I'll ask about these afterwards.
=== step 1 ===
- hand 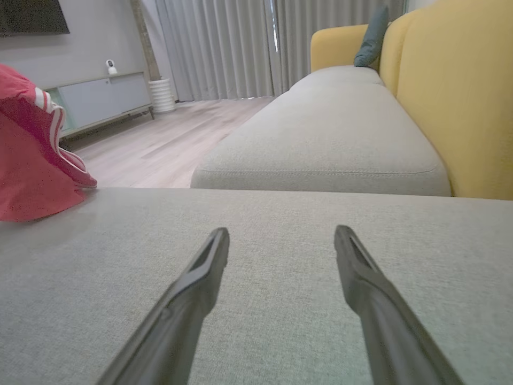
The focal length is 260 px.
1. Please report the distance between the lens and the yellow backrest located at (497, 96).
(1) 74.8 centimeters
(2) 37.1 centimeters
(2)
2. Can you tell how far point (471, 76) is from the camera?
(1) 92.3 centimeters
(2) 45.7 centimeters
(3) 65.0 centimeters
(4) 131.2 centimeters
(2)
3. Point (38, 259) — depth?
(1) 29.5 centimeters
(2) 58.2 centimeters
(1)
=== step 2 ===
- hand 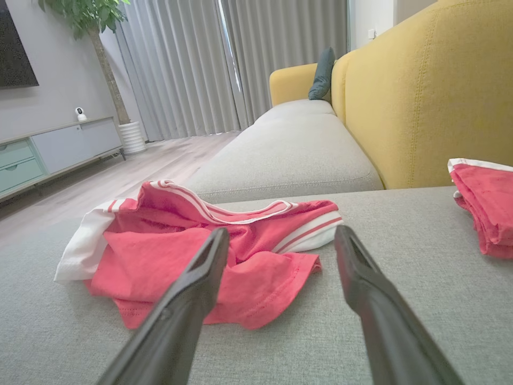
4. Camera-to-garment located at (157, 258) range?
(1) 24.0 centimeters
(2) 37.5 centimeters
(1)
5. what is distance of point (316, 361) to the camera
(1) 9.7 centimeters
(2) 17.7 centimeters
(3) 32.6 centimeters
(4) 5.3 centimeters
(2)
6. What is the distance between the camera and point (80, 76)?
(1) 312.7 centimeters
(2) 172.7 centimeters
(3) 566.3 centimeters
(1)
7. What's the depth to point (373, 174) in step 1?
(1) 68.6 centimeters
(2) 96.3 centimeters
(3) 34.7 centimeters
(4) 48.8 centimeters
(4)
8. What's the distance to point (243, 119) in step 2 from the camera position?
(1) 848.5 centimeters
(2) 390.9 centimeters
(2)
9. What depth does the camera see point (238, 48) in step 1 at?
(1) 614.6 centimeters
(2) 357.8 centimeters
(2)
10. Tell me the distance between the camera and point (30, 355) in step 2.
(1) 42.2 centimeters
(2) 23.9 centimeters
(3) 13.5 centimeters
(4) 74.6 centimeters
(2)
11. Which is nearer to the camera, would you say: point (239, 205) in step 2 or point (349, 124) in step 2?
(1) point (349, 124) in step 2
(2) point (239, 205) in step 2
(2)
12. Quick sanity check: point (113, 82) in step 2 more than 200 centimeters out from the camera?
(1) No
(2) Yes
(2)
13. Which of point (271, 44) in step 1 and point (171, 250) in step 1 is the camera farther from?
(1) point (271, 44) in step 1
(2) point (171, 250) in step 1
(1)
